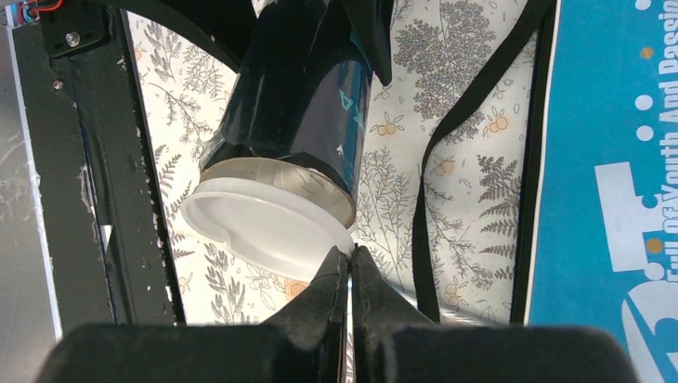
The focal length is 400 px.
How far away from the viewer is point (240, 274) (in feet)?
1.22

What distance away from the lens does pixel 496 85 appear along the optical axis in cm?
35.0

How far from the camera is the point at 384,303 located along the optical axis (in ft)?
0.29

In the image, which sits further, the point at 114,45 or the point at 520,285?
the point at 114,45

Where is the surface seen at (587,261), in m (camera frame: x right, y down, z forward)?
(0.189, 0.054, 0.296)

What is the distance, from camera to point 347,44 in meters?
0.19

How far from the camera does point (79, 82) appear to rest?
0.43 m

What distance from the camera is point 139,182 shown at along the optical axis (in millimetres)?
402

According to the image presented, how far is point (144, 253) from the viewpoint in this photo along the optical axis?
1.288 feet

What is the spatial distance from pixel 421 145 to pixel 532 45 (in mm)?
129

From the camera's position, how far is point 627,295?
0.947 feet

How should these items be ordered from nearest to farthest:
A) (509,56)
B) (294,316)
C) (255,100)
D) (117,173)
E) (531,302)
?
(294,316)
(255,100)
(531,302)
(509,56)
(117,173)

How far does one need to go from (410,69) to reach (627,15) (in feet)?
0.57

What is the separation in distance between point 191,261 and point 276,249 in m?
0.25

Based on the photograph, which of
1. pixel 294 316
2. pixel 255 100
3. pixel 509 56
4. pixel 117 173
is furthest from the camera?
pixel 117 173

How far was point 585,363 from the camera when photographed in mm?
31

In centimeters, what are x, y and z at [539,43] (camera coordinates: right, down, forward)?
(16.9, -12.5, 33.5)

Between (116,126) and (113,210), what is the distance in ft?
0.28

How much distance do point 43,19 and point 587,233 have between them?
0.56 m

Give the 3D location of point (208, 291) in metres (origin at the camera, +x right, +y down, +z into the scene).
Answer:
(-0.122, 0.094, 0.377)

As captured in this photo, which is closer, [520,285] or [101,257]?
[520,285]

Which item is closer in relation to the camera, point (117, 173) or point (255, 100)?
point (255, 100)

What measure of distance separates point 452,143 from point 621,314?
18.6 cm
